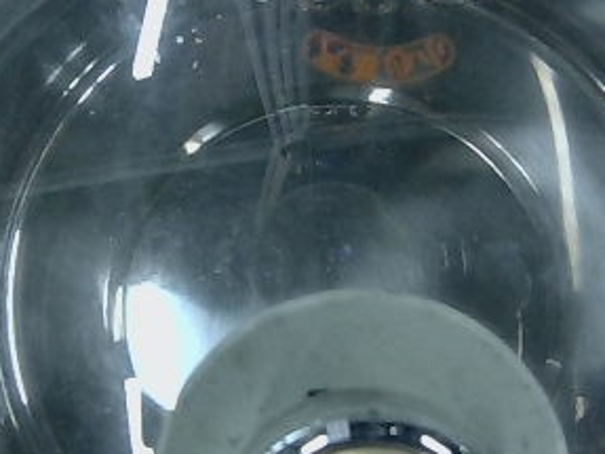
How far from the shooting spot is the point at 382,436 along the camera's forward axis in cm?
13.4

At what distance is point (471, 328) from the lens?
157 millimetres

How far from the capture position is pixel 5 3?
0.615 feet

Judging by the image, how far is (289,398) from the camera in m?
0.148
